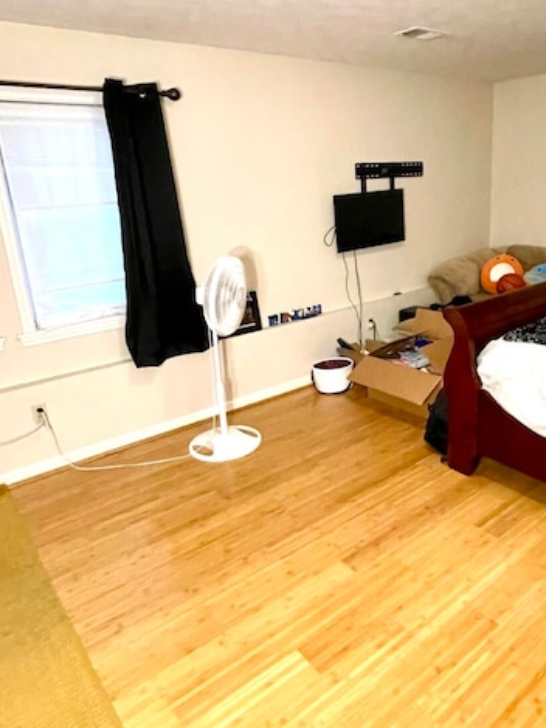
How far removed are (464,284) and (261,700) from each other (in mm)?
3651

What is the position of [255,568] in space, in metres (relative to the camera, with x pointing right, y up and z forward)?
(-0.05, -0.83, 2.29)

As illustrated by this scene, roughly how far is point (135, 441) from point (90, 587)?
1233mm

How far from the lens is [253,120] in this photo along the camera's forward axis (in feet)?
11.3

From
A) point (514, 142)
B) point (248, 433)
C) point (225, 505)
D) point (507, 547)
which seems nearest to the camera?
point (507, 547)

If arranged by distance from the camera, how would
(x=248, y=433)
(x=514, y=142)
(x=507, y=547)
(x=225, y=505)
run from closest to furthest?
1. (x=507, y=547)
2. (x=225, y=505)
3. (x=248, y=433)
4. (x=514, y=142)

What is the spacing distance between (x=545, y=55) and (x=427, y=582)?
12.1ft

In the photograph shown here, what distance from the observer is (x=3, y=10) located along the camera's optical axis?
258 cm

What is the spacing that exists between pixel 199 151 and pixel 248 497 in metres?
2.08

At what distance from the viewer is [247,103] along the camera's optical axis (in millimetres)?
3406

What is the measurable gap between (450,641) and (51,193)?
2880mm

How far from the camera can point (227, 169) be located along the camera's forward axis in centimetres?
343

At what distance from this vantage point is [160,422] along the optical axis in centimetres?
359

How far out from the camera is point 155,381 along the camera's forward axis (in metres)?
3.51

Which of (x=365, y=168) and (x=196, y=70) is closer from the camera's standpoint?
(x=196, y=70)

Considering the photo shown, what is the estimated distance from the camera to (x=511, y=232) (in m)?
4.81

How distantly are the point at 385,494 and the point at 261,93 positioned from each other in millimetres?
2637

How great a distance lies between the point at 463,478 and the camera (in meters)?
2.65

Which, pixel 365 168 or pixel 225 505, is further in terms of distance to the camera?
pixel 365 168

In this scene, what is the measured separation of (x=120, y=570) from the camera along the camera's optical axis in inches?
96.0

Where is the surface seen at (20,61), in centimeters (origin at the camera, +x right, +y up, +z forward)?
(-123, 153, 281)

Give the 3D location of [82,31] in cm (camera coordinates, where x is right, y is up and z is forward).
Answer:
(-98, 178, 292)

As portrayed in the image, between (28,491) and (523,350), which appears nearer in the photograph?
(523,350)
